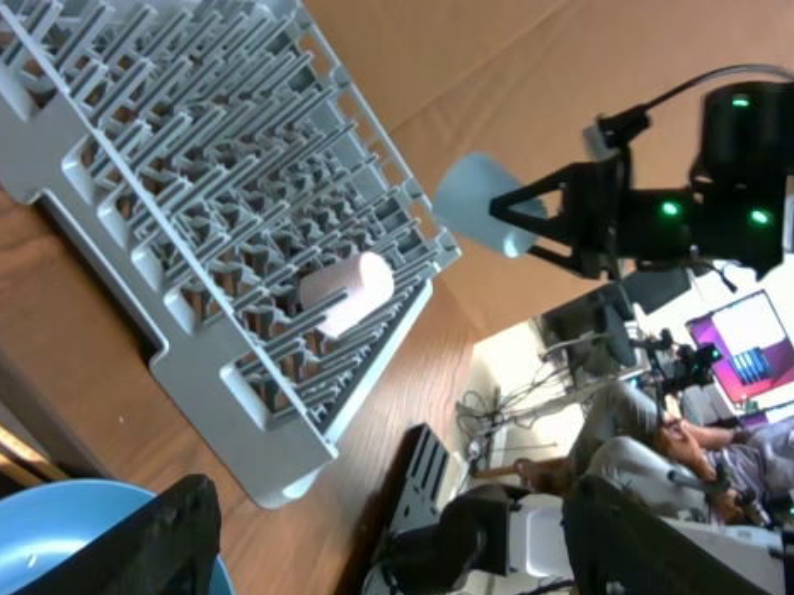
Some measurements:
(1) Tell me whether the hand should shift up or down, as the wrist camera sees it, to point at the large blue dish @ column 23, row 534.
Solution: down
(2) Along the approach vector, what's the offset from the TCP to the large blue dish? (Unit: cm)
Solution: 15.3 centimetres
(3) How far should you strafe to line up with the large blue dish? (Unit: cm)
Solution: 21.3 centimetres left
